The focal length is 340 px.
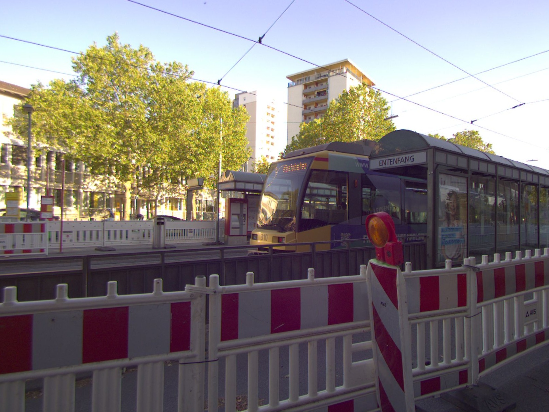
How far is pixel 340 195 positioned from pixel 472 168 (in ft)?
9.88

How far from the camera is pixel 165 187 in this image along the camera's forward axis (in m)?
48.5

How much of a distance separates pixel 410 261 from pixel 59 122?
2894 cm

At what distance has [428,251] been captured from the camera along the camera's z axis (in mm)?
6460

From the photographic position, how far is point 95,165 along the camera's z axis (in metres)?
32.7

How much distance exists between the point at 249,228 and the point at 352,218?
8.51ft

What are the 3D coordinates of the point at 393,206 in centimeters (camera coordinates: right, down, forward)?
(330, 1, 924)

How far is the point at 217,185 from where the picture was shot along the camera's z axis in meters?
14.9

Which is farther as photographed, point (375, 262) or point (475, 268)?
point (475, 268)

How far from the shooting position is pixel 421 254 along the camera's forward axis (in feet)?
20.9

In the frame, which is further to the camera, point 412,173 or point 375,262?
point 412,173

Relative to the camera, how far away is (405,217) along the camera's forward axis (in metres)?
9.67

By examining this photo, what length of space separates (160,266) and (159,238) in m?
4.02

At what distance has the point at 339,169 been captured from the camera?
8.28m

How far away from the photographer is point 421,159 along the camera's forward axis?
666 centimetres

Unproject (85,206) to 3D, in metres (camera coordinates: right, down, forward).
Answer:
(-21.15, 0.10, 38.98)

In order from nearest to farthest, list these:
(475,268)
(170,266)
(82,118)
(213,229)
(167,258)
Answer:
1. (475,268)
2. (170,266)
3. (167,258)
4. (213,229)
5. (82,118)

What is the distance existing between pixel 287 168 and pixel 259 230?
5.47ft

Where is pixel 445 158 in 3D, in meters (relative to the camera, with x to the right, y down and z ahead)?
(3.50, -0.93, 6.76)

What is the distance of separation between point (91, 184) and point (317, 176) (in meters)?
36.4

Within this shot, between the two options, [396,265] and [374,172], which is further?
[374,172]

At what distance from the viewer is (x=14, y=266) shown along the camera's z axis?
9.52m

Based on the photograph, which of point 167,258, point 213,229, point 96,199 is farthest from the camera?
point 96,199
